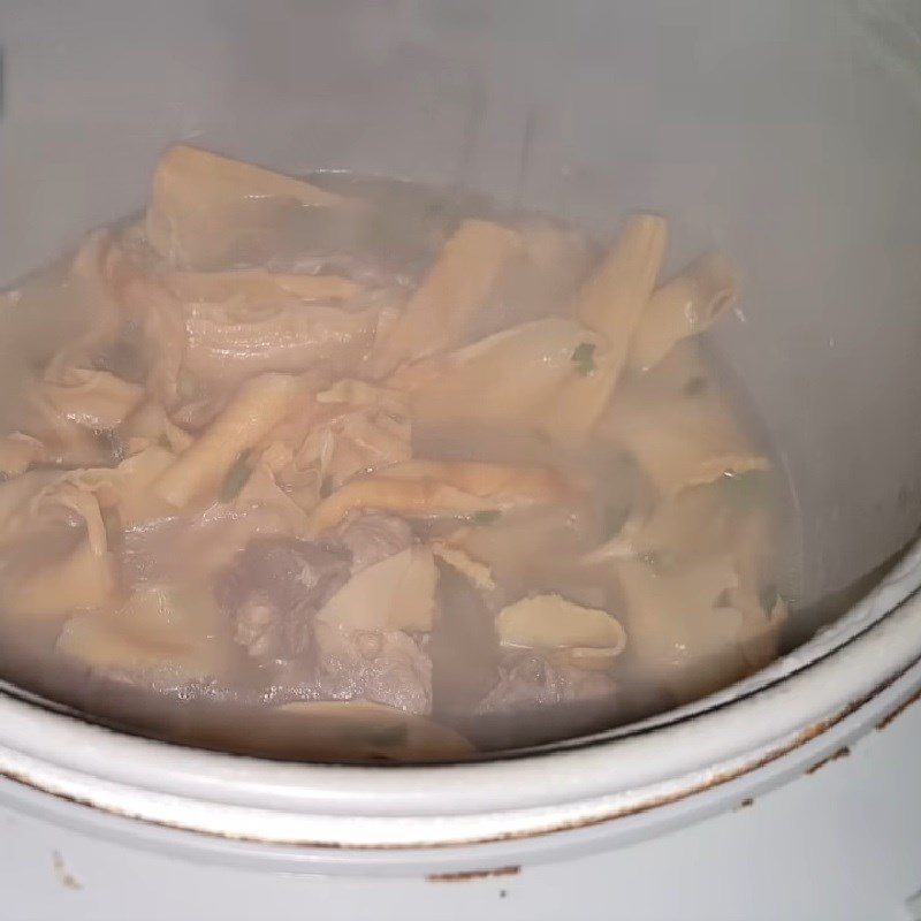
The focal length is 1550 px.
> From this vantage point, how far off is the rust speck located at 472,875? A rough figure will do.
approximately 37 cm
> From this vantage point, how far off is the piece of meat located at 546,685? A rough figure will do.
approximately 53 cm
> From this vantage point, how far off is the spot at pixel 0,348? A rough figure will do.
approximately 65 cm
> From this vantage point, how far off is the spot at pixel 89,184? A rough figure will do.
approximately 70 cm
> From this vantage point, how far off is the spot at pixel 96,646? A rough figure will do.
approximately 53 cm
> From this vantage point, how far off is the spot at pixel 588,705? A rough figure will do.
approximately 52 cm
